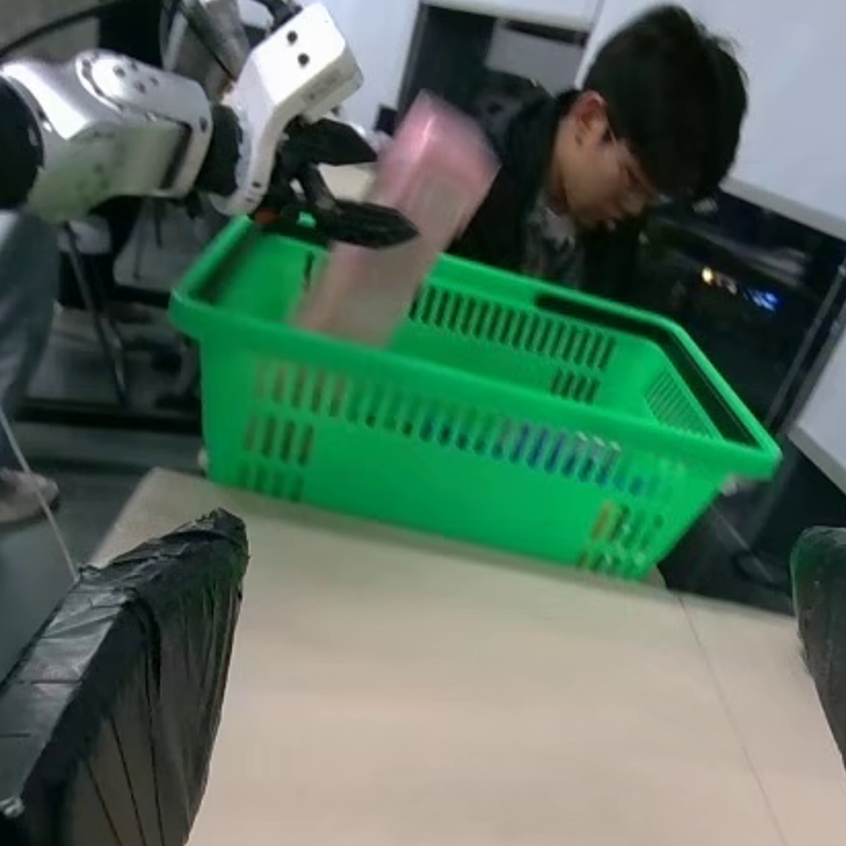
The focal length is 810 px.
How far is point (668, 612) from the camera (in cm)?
56.1
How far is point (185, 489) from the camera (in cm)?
53.8
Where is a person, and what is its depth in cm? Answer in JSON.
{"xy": [649, 142], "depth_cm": 96.3}
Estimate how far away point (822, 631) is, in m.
0.095
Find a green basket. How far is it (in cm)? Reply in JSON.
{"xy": [463, 411], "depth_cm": 52.3}
